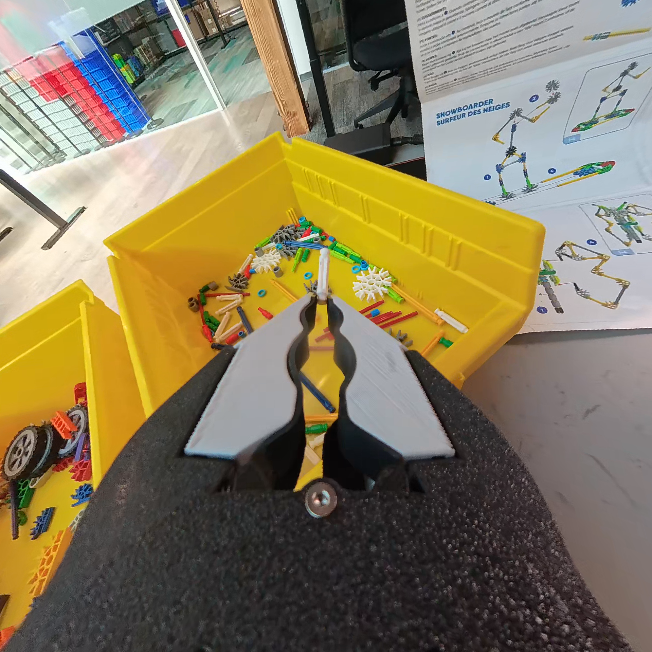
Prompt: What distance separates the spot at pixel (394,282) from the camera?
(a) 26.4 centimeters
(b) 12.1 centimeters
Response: a

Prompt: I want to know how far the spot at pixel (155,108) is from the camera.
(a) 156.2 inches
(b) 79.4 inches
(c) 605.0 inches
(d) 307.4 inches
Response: a

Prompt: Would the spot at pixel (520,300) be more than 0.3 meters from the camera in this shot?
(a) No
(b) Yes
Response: a

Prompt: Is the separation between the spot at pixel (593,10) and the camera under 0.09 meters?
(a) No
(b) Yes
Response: a

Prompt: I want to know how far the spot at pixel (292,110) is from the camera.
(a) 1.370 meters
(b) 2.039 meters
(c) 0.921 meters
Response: b

